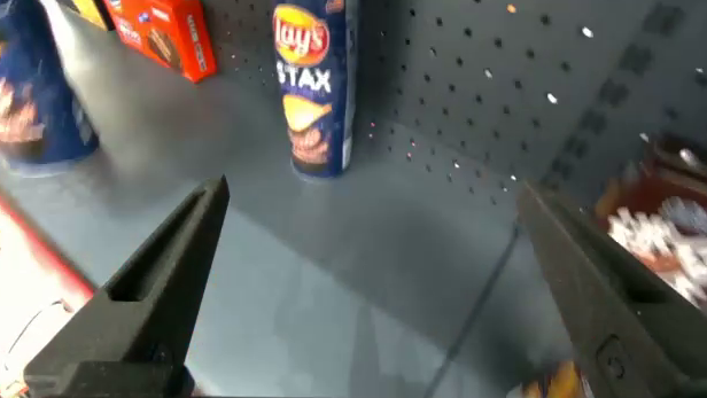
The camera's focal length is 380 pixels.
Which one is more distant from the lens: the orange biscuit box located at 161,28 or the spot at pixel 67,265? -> The orange biscuit box located at 161,28.
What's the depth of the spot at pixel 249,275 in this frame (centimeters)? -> Roughly 34.9 centimeters.
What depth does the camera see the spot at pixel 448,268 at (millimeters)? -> Roughly 365 millimeters.
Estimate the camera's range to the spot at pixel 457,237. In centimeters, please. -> Roughly 39.0 centimeters.
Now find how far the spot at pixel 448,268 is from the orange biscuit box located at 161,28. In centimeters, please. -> Roughly 46.6 centimeters.
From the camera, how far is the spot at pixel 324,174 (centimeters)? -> Roughly 41.8 centimeters.
